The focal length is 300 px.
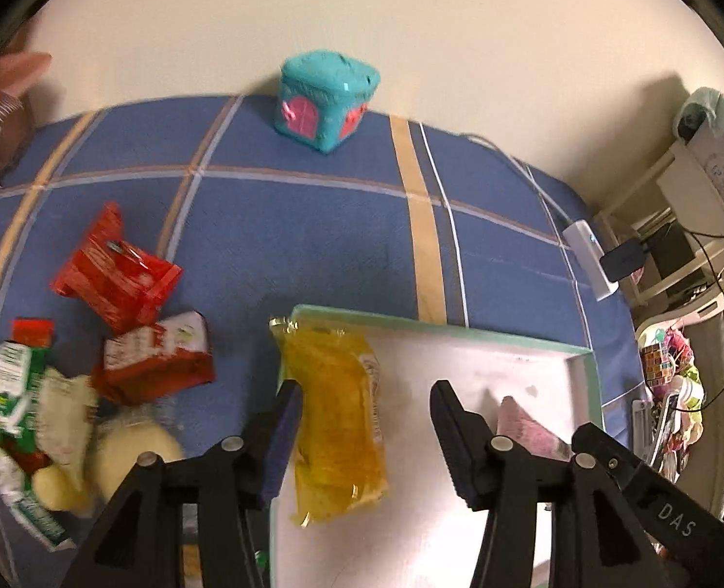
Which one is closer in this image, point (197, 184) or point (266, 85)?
point (197, 184)

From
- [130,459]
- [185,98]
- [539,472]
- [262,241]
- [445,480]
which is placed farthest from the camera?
[185,98]

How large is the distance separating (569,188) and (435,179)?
1.323 ft

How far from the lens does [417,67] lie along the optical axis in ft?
0.988

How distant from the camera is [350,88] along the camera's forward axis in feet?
0.755

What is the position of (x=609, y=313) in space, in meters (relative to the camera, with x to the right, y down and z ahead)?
(0.391, 0.025, 0.354)

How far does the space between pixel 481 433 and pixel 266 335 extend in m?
0.151

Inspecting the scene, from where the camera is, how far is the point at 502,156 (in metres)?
0.424

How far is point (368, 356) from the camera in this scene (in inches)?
6.09

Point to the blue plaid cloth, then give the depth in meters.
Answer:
(316, 229), 0.240 meters

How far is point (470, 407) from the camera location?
0.212 metres

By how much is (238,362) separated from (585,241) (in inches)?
18.21

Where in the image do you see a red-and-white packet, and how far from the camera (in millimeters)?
(157,355), 133 millimeters

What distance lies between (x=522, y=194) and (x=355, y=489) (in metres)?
0.439

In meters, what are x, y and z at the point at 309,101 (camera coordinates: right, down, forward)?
(-0.049, -0.184, 0.239)

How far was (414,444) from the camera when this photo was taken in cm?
18.7

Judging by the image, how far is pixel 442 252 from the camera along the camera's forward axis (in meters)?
0.273

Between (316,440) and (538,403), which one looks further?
(538,403)

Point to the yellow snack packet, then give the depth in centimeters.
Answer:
(336, 424), 13.7 centimeters

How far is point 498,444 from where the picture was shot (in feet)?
0.235
